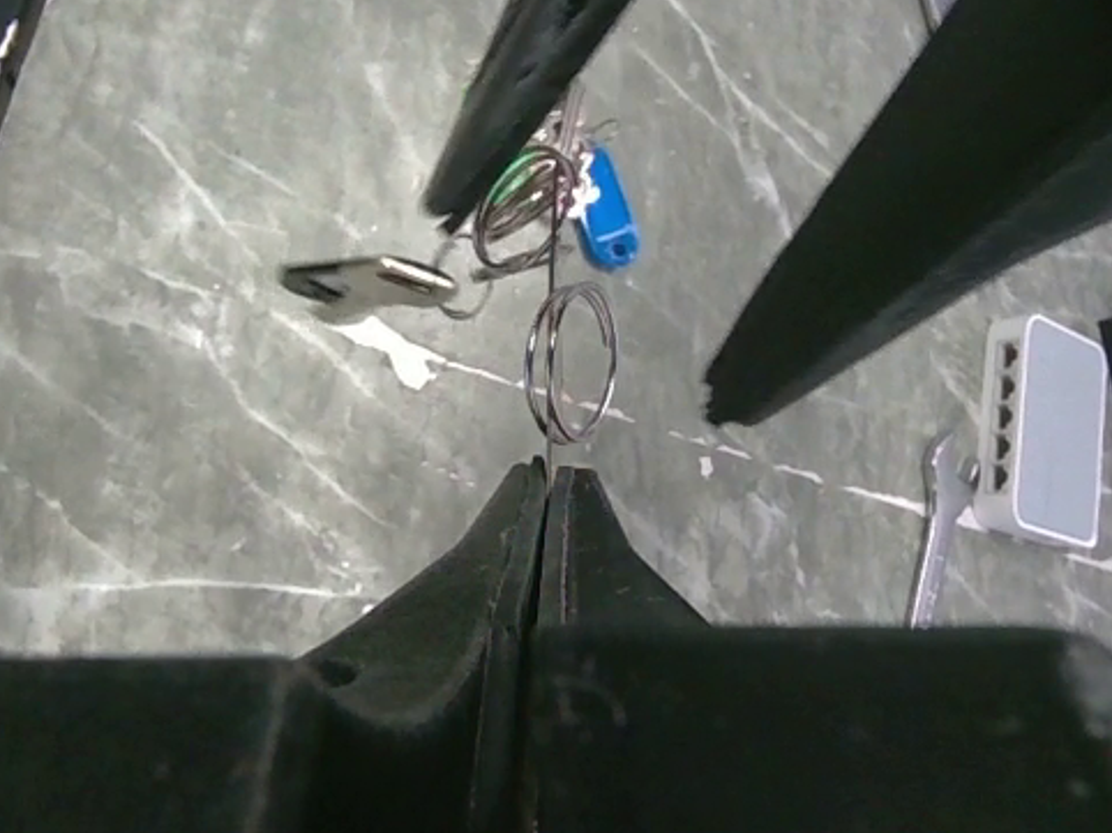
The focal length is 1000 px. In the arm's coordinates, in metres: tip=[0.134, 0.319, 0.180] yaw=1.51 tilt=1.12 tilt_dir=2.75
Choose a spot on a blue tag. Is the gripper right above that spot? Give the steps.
Blue tag: at (607, 220)
Going straight down, the gripper lands at: (255, 500)
Offset right in the image ≈ 0.118 m
Offset up in the image ≈ 0.101 m
Image right, in the arm's axes = (cos(yaw), sin(yaw)) = (cos(1.51), sin(1.51)) = (0.061, 0.998)
Image up, in the arm's axes = (-sin(yaw), cos(yaw)) = (-0.998, 0.061)
Move = offset right × image right + offset up × image up = 0.118 × (0.061, 0.998) + 0.101 × (-0.998, 0.061) = (-0.094, 0.124) m
New position = tip + move = (0.134, 0.319) + (-0.094, 0.124) = (0.040, 0.443) m
Length of the move = √((-0.094)² + 0.124²) = 0.156 m
Lined up (within 0.02 m)? 0.156 ≥ 0.02, so no
